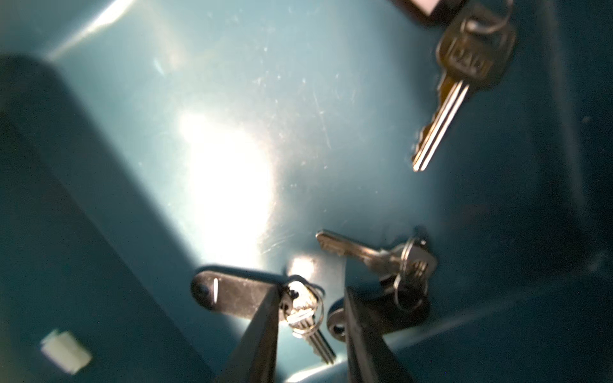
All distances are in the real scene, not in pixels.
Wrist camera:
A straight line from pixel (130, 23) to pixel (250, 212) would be 8 centimeters long.
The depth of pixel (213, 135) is 8 centimeters.
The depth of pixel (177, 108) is 8 centimeters.
